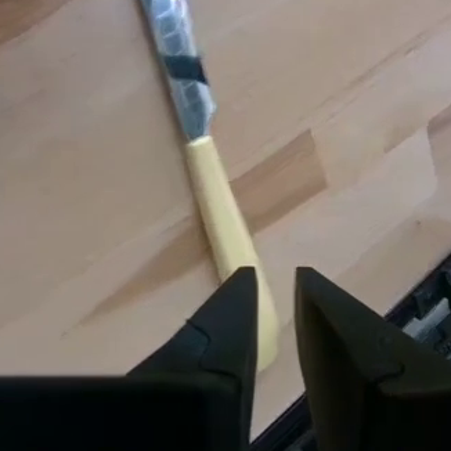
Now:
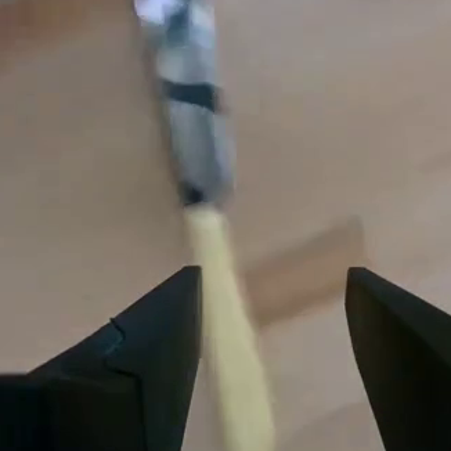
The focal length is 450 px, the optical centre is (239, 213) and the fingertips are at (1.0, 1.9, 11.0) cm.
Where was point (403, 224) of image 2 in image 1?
[342, 131]
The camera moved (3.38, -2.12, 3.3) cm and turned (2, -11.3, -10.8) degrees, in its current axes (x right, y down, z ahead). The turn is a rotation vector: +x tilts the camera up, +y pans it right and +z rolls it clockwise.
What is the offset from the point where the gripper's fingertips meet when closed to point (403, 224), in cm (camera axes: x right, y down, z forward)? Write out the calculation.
In image 1: (342, 131)
Lens distortion: small
Corrected for the turn = (342, 131) rotated by (-2, 11.3, 10.8) degrees = (453, 173)
Disparity in y = 173 - 224 = -51 px
Pixels from centre = 173 - 213 = -40 px
Depth = (focal length * move down - pixels from centre * move ahead) / disparity = (450 * (-2.12) - (-40) * 3.3) / (-51) = (-954 - (-132)) / (-51) = -822 / (-51) = 16.1 cm
Right of the camera = (x - centre x) * depth / focal length = (403 - 239) * 16.1 / 450 = 5.9 cm
Down from the camera = (y - centre y) * depth / focal length = (224 - 213) * 16.1 / 450 = 0.4 cm
Offset = (right, down, depth) - fingertips = (5.9, 0.4, 16.1) - (1.0, 1.9, 11.0) = (4.9, -1.5, 5.1) cm
Is that point where the fingertips would close? no
